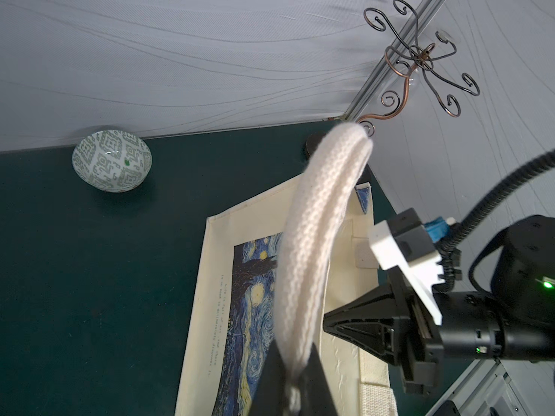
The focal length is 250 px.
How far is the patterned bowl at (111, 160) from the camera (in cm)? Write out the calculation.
True span: about 11.7 cm
Edge pixels: (97, 189), (126, 131)
Span in the image = sqrt((126 - 97)^2 + (189 - 131)^2) = 65 px
Depth = focal length * true span / span in the image = 250 * 11.7 / 65 = 45.0 cm
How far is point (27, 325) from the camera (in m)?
0.362
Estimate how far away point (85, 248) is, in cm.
42.5
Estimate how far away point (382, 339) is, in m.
0.223
